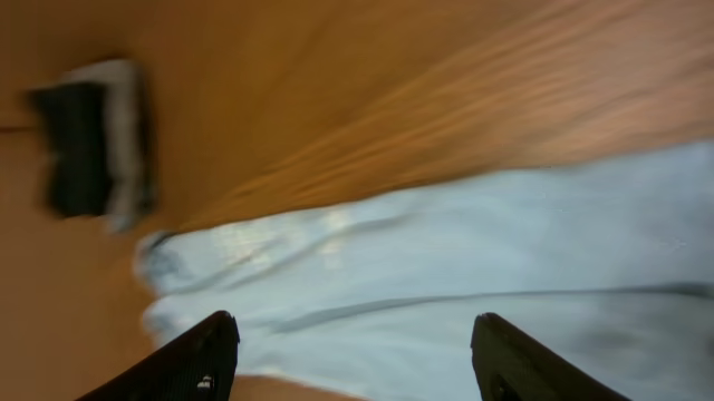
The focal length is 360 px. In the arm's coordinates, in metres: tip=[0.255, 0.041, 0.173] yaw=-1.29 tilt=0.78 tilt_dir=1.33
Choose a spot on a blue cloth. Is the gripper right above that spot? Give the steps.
Blue cloth: at (569, 248)
Spot straight below the gripper: (539, 240)
Gap right in the picture ≈ 0.017 m
Gap up in the picture ≈ -0.003 m
Picture right, in the arm's axes = (cos(yaw), sin(yaw)) = (cos(-1.29), sin(-1.29)) = (0.277, -0.961)
Picture up, in the arm's axes = (-sin(yaw), cos(yaw)) = (0.961, 0.277)
Move = gap right * picture right + gap up * picture up = 0.017 * (0.277, -0.961) + (-0.003) * (0.961, 0.277) = (0.002, -0.017) m
Target = tip + move = (0.255, 0.041) + (0.002, -0.017) = (0.257, 0.024) m
Length of the move = sqrt(0.002^2 + (-0.017)^2) = 0.017 m
Lined up (within 0.02 m)? 0.017 < 0.02, so yes
